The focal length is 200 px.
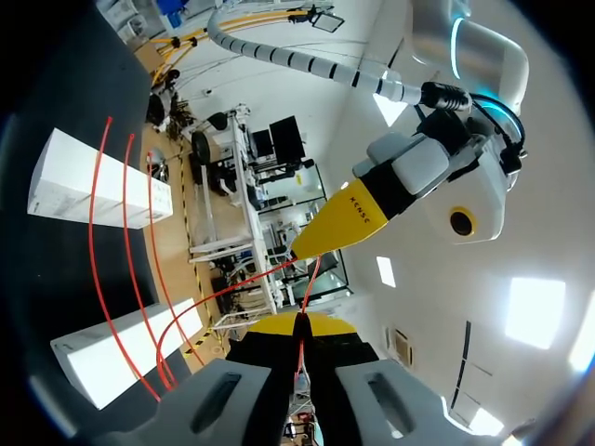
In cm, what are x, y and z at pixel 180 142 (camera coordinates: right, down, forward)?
(-147.9, -103.1, 188.4)

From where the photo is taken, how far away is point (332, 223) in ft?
0.306

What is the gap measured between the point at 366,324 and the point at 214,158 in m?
4.924

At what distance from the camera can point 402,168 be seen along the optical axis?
8.5 cm

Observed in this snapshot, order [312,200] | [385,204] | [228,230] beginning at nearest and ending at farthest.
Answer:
1. [385,204]
2. [228,230]
3. [312,200]

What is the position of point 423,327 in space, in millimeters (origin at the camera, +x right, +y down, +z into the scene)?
(1843, 1528, 2287)

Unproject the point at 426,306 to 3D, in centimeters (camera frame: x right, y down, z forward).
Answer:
(175.4, 111.8, 221.8)

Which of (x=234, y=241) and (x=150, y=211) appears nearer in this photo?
(x=150, y=211)

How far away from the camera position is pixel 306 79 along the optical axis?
2.314m

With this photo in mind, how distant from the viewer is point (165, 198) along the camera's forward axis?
29.5cm

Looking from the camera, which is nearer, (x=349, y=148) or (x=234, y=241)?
(x=234, y=241)

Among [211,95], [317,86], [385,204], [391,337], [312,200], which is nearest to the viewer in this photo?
[385,204]

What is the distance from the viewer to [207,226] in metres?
2.362

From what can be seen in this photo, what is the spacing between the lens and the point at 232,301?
2.337 meters

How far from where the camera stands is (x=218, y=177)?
8.918 feet

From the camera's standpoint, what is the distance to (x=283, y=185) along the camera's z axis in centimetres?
552.6

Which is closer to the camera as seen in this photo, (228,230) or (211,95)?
(211,95)

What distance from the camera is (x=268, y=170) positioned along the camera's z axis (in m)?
3.075

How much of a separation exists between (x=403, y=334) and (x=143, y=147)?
464.8cm

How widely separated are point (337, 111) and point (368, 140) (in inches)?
43.94

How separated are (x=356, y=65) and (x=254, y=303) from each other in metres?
4.297

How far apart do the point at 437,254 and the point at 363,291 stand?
327.5 cm

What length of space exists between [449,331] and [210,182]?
395.4 cm
